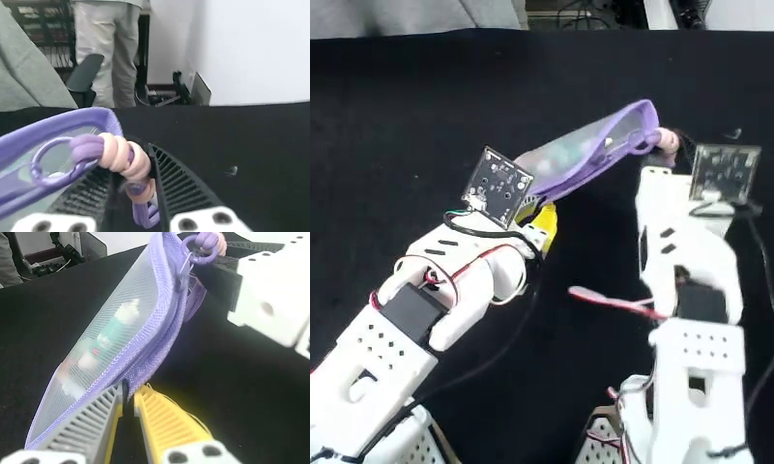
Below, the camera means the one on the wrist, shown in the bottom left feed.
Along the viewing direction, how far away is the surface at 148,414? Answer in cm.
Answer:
Roughly 9.9 centimeters.
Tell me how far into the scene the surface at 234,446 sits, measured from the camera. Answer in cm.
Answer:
Roughly 25.5 centimeters.
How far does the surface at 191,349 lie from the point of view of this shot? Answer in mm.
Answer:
Roughly 332 millimeters.
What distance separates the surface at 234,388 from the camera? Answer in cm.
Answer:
Roughly 30.0 centimeters.
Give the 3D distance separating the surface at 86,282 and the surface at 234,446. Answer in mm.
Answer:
Roughly 351 millimeters.
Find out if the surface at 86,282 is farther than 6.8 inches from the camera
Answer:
Yes.
